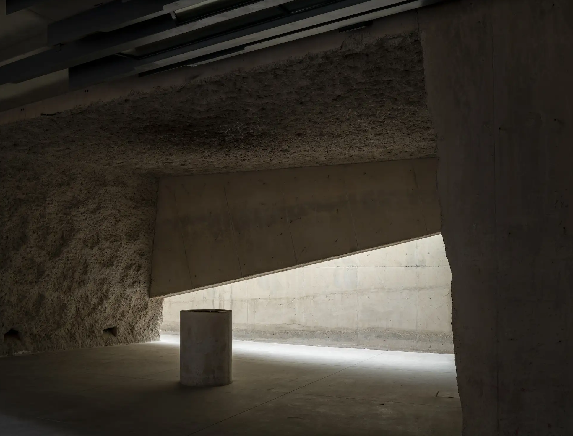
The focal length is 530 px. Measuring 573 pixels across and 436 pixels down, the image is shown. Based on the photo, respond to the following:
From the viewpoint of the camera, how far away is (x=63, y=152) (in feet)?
23.2

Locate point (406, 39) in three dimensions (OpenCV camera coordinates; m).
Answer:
(0.77, -1.14, 3.38)

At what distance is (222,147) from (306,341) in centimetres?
501

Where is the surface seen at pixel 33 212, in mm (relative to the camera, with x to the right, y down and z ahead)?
(-3642, -83, 7560)

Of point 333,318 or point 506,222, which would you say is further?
point 333,318

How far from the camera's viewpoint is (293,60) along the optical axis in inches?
148

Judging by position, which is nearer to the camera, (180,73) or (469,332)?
(469,332)

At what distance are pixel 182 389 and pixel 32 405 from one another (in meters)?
1.43

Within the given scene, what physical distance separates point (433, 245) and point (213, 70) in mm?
6384

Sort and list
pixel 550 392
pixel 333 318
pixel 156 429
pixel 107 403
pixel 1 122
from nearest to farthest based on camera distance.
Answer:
pixel 550 392, pixel 156 429, pixel 107 403, pixel 1 122, pixel 333 318

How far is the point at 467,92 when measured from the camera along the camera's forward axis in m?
3.04

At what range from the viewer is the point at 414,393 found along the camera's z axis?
544 centimetres

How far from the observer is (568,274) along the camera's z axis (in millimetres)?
2752

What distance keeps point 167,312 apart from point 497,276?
10.2 m

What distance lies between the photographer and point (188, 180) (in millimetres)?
8892

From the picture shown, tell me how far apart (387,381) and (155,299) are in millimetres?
4821

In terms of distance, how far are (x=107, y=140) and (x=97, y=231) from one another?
2.49 meters

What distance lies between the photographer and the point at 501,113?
2.94 meters

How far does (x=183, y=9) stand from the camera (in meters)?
3.26

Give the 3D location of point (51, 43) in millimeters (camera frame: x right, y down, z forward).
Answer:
(-1630, -1211, 3634)

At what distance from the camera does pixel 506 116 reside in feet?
9.59

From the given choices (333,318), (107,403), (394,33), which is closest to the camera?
(394,33)
